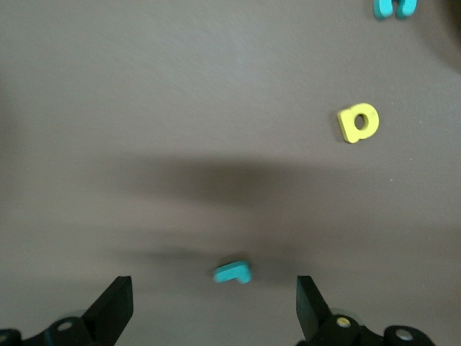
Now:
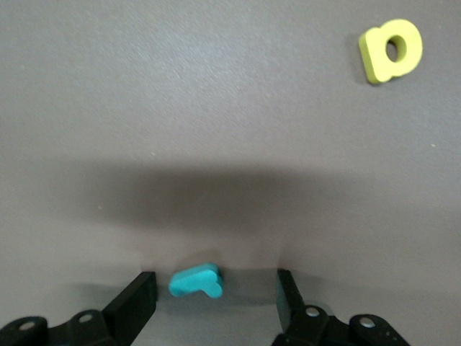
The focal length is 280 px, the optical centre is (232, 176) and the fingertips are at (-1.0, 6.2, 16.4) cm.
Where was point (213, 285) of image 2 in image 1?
[244, 275]
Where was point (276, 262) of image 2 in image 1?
[293, 255]
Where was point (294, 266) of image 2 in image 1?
[308, 259]
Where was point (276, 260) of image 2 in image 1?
[293, 253]
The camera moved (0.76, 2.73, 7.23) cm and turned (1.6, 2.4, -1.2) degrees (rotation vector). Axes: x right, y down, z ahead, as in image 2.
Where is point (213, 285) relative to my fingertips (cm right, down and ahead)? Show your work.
Match in image 1: (244, 275)
Lens distortion: small
Corrected for the turn = (244, 275) rotated by (-1.6, -2.4, 1.2) degrees = (230, 284)
Parallax in x = 230 - 213 = 17 px
Pixels from centre = 230 - 232 = -2 px
Depth = (focal length * move right - pixels from centre * move ahead) / parallax = (280 * 0.76 - (-2) * 7.23) / 17 = (212.8 - (-14.46)) / 17 = 227.26 / 17 = 13.4 cm
Right of the camera = (x - centre x) * depth / focal length = (213 - 232) * 13.4 / 280 = -0.9 cm
Down from the camera = (y - centre y) * depth / focal length = (285 - 176) * 13.4 / 280 = 5.2 cm
From the fingertips = (right, down, depth) - fingertips = (-0.9, 5.2, 13.4) - (-1.0, 6.2, 16.4) = (0.1, -1.0, -3.0) cm
Between the fingers? maybe
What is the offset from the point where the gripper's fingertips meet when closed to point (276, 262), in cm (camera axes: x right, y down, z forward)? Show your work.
Match in image 1: (293, 255)
Lens distortion: small
Corrected for the turn = (293, 255) rotated by (-1.6, -2.4, 1.2) degrees = (280, 264)
Parallax in x = 280 - 276 = 4 px, too small to triangulate
Depth ≈ 14.7 cm
Right of the camera = (x - centre x) * depth / focal length = (276 - 232) * 14.7 / 280 = 2.3 cm
Down from the camera = (y - centre y) * depth / focal length = (262 - 176) * 14.7 / 280 = 4.5 cm
From the fingertips = (right, down, depth) - fingertips = (2.3, 4.5, 14.7) - (-1.0, 6.2, 16.4) = (3.3, -1.7, -1.7) cm
Between the fingers? maybe
